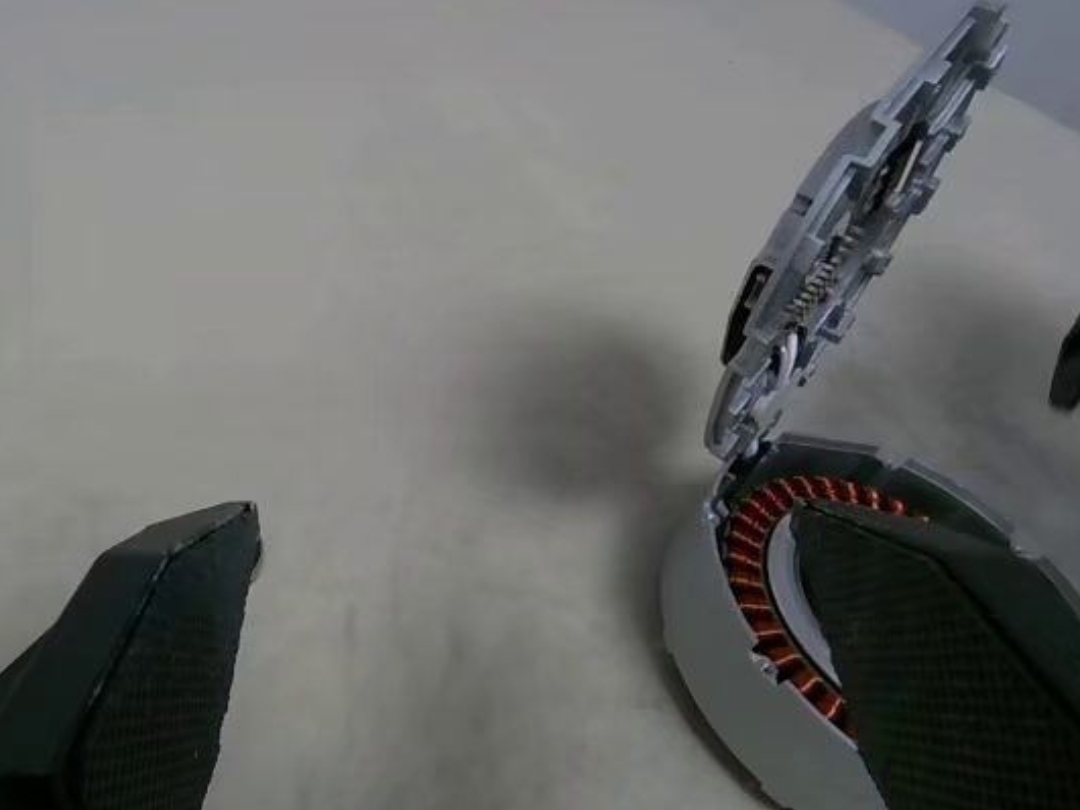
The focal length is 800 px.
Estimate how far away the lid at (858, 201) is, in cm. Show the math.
True size ≈ 7.9 cm
Edge pixels: (708, 442), (984, 1)
Size in the image = sqrt((984 - 708)^2 + (442 - 1)^2) = 520 px
Depth = focal length * true size / size in the image = 800 * 7.9 / 520 = 12.2 cm
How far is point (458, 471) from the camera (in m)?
0.166
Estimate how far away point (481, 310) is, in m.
0.203
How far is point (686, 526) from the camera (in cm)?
15.4
